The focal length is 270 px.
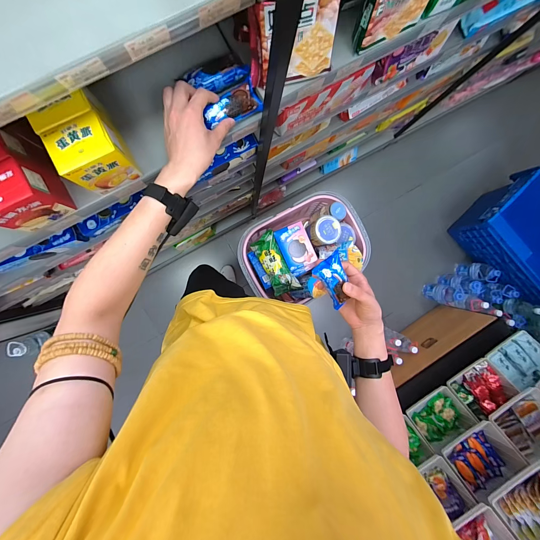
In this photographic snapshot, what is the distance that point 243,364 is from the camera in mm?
365

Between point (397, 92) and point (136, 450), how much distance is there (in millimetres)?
1083

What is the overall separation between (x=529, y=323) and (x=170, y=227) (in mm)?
2129

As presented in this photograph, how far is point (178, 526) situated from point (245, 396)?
12.5 cm

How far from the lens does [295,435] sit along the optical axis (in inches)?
10.10

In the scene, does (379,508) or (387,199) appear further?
(387,199)

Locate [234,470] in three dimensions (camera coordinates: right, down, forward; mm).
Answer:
(-30, 167, 225)

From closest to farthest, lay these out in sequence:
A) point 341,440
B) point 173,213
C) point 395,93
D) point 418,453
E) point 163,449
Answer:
1. point 163,449
2. point 341,440
3. point 173,213
4. point 395,93
5. point 418,453

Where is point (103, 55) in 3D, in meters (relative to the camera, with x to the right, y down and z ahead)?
(-0.182, -0.235, 0.295)

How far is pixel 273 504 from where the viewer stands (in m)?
0.201

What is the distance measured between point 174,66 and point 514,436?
5.480ft

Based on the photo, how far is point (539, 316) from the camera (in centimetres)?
157.6

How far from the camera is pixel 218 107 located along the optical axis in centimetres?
46.5

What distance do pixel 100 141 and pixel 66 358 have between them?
0.975 feet

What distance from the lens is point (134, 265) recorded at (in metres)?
0.398

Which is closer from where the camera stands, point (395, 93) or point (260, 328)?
point (260, 328)

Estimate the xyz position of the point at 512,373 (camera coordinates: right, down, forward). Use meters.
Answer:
(1.128, 0.484, 1.259)

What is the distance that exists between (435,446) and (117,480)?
149.0 cm

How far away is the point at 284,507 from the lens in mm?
199

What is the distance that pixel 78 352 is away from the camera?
0.308 m

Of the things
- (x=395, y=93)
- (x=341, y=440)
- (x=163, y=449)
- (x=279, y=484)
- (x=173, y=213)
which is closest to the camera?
(x=279, y=484)

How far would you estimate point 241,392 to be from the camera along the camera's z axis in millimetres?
310
